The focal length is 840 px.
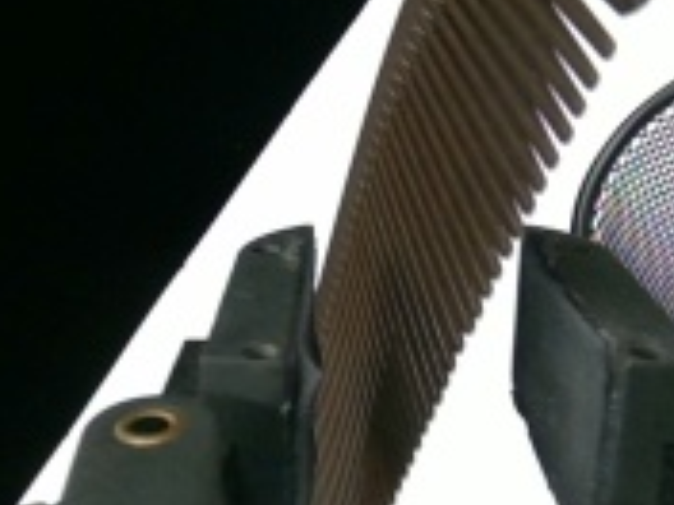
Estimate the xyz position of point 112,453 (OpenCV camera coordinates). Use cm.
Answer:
(-1.8, 1.6, 6.7)

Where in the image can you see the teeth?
(457, 147)

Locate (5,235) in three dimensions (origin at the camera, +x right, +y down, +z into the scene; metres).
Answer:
(-0.446, -0.023, 1.125)

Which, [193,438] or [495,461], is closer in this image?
[193,438]

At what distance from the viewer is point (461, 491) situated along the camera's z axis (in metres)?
0.313

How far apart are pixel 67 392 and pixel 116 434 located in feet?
4.055

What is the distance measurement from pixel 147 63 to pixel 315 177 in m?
0.796

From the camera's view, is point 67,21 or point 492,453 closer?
point 492,453

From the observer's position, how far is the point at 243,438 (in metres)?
0.075

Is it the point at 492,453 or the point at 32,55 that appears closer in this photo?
the point at 492,453

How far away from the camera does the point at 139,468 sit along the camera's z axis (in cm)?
6.6

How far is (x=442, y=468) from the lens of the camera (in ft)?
1.066

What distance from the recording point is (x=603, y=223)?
21.7 centimetres

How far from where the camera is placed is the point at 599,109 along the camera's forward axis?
0.373m

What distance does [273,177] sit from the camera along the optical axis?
524 mm

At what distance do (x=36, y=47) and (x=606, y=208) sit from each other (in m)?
1.030

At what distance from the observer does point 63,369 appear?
122.0cm

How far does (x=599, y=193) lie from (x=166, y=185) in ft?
3.627
